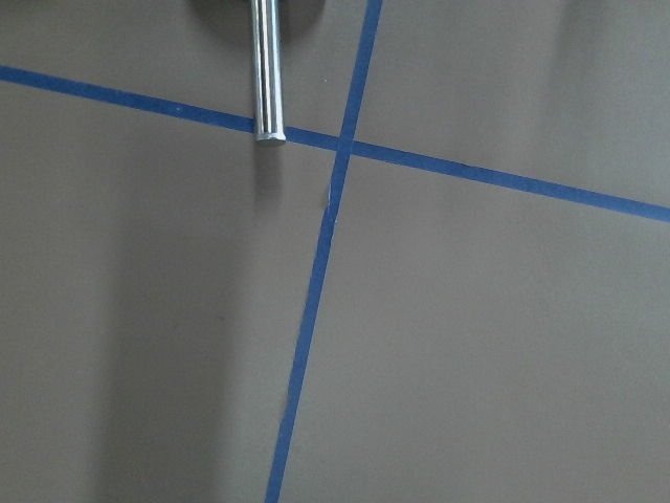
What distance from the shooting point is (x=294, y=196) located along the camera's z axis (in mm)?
344

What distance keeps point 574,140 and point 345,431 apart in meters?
0.269

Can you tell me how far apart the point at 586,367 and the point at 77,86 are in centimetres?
41.7

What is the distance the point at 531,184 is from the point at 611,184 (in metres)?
0.061

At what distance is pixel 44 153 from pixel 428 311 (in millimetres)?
292

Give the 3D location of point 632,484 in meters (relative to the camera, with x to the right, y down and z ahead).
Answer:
(0.228, 0.180, 0.370)

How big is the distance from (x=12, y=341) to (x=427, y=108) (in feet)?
1.104

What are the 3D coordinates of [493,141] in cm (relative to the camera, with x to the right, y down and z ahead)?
(11.3, -7.8, 34.8)

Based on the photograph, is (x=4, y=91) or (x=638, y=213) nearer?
(x=4, y=91)

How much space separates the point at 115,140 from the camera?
1.100 feet

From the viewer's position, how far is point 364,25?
0.338m

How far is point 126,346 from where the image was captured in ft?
1.129

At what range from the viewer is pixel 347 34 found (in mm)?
338

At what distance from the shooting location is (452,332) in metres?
0.355

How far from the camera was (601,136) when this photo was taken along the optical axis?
352 millimetres

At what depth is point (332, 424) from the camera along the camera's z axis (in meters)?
0.355

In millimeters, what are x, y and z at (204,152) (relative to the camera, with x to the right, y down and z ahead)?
(-92, -68, 339)

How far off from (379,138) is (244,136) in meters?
0.095

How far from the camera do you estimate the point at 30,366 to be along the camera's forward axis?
13.45 inches
